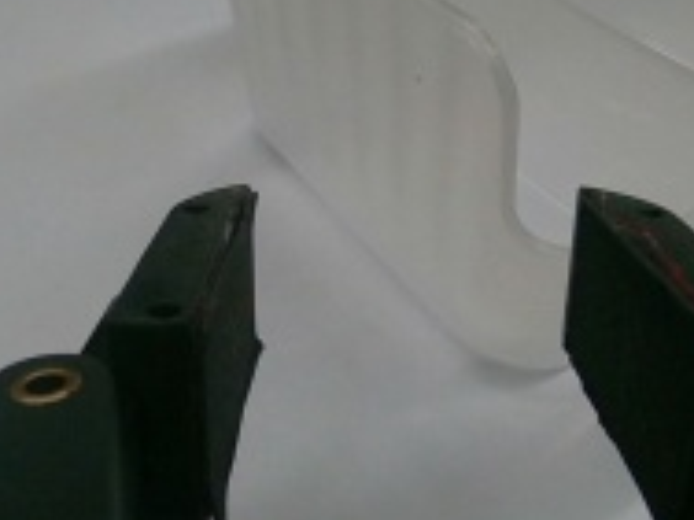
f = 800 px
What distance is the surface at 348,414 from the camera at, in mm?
183 mm
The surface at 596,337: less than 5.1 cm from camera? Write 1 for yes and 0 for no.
0
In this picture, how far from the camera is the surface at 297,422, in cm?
18.1 cm
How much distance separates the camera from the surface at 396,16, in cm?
14.9 cm
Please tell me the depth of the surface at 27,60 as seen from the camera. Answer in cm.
27.1 cm
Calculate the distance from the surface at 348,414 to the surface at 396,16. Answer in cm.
8.8 cm
